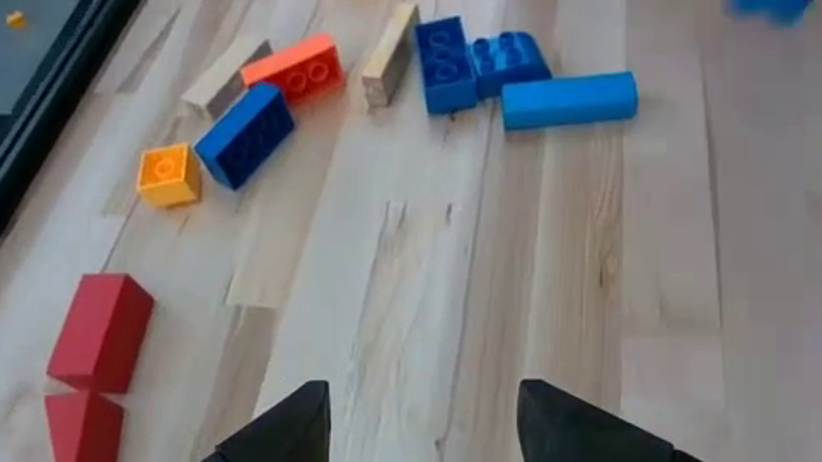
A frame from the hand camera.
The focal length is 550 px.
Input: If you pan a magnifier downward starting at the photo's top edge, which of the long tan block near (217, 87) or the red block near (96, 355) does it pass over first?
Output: the long tan block
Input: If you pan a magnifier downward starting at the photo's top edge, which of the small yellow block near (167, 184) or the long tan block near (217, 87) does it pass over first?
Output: the long tan block
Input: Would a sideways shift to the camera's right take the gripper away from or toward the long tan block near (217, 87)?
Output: away from
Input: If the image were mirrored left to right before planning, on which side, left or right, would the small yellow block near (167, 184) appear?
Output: right
